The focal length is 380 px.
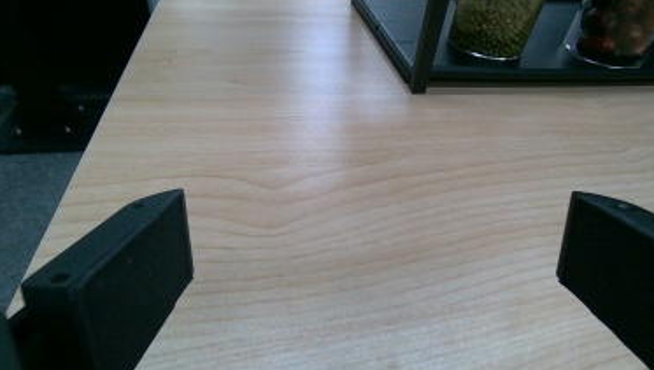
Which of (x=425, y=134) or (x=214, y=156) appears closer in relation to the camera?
(x=214, y=156)

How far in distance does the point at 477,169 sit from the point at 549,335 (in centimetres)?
9.4

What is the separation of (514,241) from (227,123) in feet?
0.536

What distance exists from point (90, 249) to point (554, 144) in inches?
9.59

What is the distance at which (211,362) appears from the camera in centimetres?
12.3

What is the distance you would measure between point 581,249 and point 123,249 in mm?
99

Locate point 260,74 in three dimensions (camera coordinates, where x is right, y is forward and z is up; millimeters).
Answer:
(-47, 270, 78)

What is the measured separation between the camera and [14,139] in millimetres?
1193

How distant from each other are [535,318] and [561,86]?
8.67 inches

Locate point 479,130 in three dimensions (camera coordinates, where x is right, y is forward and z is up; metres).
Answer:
(0.095, 0.233, 0.034)

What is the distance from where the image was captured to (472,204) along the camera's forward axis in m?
0.184

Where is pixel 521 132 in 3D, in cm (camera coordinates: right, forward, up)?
(12.3, 23.5, 3.3)

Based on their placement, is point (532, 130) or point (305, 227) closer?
point (305, 227)

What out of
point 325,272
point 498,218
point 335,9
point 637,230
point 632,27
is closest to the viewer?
point 637,230

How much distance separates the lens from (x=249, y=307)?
5.41 inches

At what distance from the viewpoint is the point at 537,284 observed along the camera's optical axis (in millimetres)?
151

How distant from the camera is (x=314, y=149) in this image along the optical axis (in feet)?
0.682

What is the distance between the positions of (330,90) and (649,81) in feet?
0.891

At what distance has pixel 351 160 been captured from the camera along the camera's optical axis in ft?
0.665

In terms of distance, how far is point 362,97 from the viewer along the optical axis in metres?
0.255

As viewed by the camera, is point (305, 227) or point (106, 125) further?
point (106, 125)

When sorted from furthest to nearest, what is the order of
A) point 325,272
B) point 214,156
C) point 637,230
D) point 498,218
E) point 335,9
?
point 335,9
point 214,156
point 498,218
point 325,272
point 637,230

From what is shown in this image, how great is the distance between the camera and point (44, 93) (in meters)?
1.179
